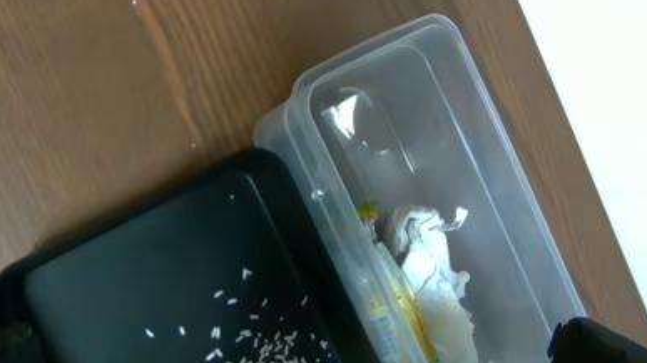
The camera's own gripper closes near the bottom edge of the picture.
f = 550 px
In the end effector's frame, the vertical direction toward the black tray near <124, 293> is down.
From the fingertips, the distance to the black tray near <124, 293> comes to 26.5 cm.
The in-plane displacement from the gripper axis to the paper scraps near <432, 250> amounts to 9.9 cm right and 15.8 cm down.
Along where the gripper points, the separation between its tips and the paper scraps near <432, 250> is 25.0 cm.
